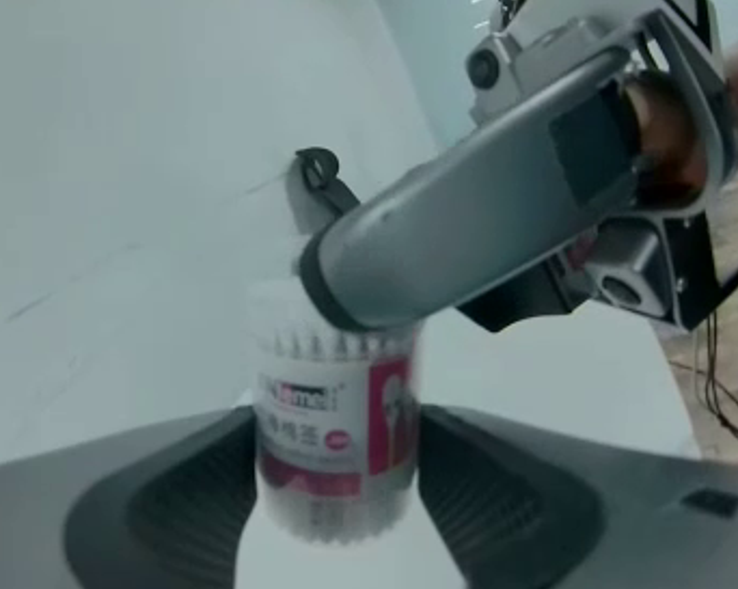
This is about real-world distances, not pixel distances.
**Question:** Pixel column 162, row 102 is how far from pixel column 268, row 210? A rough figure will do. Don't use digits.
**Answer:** four hundred seventy-one millimetres

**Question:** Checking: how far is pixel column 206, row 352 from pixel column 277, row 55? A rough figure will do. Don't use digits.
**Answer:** one thousand two hundred ninety-two millimetres

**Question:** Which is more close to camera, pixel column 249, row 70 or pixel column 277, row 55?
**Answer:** pixel column 249, row 70

